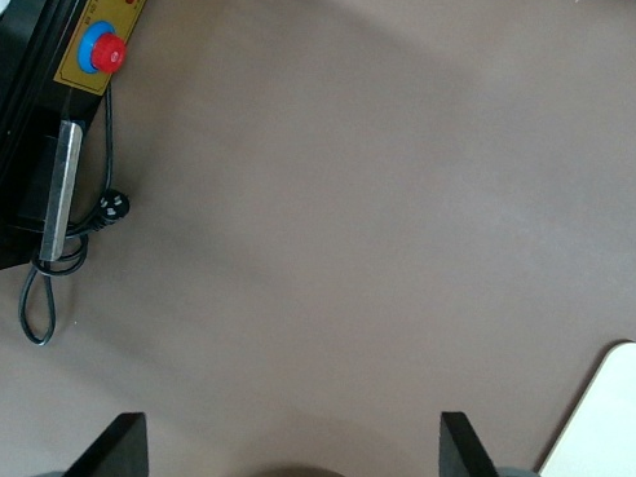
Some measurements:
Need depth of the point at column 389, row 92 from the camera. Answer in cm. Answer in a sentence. From the lens, the point at column 389, row 92 is about 56.4 cm away.
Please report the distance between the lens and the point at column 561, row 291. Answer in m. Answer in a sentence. The camera is separated from the point at column 561, row 291 by 0.572 m.
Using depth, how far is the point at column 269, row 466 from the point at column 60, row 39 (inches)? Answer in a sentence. The point at column 269, row 466 and the point at column 60, row 39 sit about 20.2 in from each other.
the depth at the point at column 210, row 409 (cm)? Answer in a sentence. The camera is separated from the point at column 210, row 409 by 62.2 cm.
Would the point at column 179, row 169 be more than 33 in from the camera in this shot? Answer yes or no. no
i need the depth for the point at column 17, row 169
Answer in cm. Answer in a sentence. From where the picture was taken, the point at column 17, row 169 is about 47.9 cm away.
